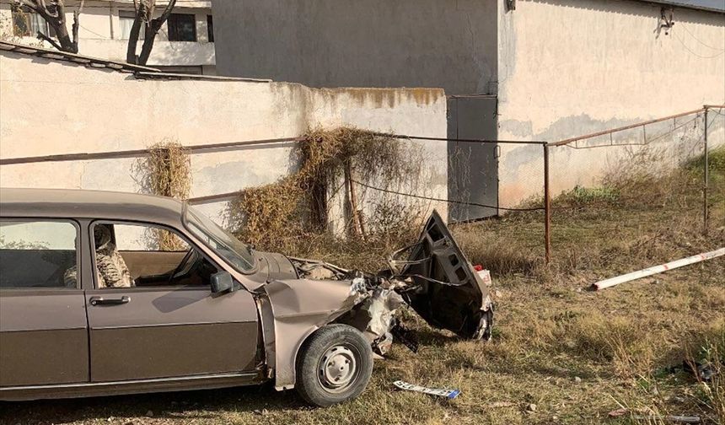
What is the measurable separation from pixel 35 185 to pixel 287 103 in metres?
3.37

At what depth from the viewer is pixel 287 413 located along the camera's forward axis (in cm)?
457

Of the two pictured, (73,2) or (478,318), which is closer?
(478,318)

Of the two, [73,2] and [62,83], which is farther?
[73,2]

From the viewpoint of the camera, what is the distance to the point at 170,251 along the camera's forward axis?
564 centimetres

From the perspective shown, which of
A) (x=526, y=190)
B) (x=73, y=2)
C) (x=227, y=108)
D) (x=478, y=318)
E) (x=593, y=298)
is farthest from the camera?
(x=73, y=2)

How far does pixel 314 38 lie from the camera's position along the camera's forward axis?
46.6ft

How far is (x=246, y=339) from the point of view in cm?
434

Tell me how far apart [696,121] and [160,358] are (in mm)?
15414

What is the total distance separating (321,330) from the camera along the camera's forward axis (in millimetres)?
4582

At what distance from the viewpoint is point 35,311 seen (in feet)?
13.0

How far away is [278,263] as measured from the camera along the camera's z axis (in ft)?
17.0

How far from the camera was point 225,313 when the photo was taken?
4.28 m

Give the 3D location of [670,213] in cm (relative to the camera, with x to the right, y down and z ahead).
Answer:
(530, 2, 1115)

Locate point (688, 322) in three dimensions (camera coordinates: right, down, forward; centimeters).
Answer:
(316, 107, 628)

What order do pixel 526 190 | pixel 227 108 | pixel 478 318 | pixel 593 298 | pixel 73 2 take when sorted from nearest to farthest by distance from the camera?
1. pixel 478 318
2. pixel 593 298
3. pixel 227 108
4. pixel 526 190
5. pixel 73 2

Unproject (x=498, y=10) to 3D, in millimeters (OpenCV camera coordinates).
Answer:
(2357, -3495, 11227)

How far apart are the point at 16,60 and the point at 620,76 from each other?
38.1 ft

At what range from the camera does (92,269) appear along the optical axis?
4.14m

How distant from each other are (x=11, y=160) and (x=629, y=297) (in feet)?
22.5

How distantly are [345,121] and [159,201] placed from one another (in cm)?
510

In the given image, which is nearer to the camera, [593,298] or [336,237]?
[593,298]

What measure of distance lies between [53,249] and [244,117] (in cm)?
468
